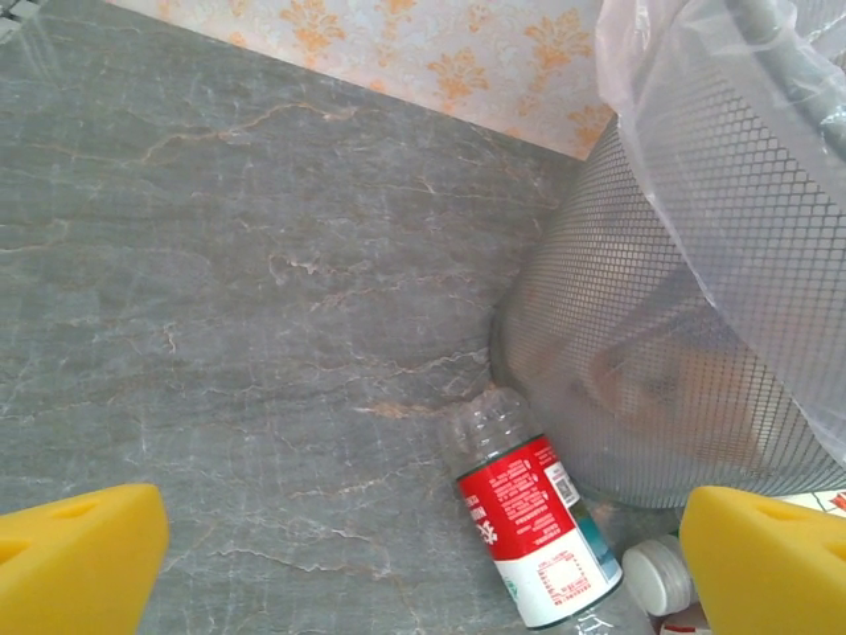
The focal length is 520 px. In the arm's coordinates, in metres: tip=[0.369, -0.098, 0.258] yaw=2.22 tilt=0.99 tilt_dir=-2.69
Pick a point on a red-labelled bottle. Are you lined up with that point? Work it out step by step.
Red-labelled bottle: pixel (536, 529)
Where the gripper would land if it went straight down: (310, 576)
Error right in the picture ≈ 0.117 m
Error up in the picture ≈ 0.022 m
Picture right, in the arm's axes = (cos(yaw), sin(yaw)) = (cos(2.22), sin(2.22)) = (-0.605, 0.797)
Picture up, in the arm's axes = (-sin(yaw), cos(yaw)) = (-0.797, -0.605)
Move = error right × picture right + error up × picture up = 0.117 × (-0.605, 0.797) + 0.022 × (-0.797, -0.605) = (-0.088, 0.080) m
Target = tip + move = (0.369, -0.098) + (-0.088, 0.080) = (0.281, -0.018) m
Distance to move = √((-0.088)² + 0.080²) = 0.119 m
Lined up (within 0.02 m)? 0.119 ≥ 0.02, so no
